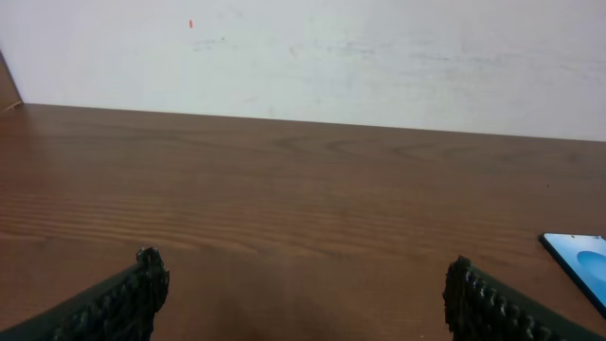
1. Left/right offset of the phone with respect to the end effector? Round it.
That's 31cm to the right.
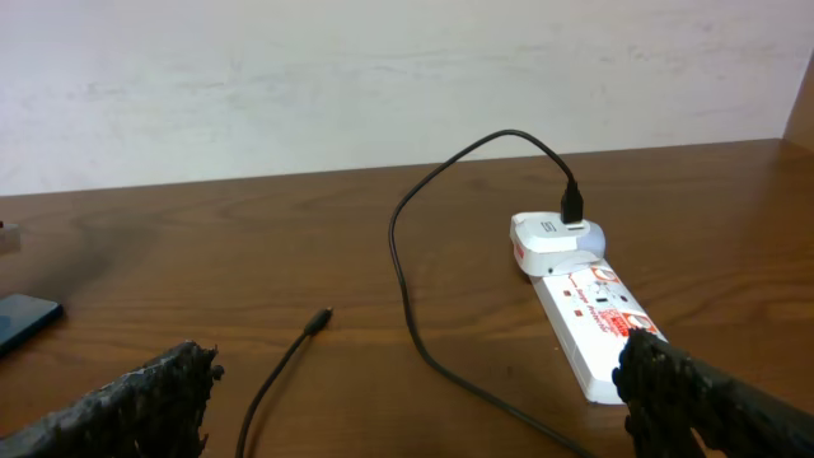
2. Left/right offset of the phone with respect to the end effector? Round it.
That's 34cm to the left.
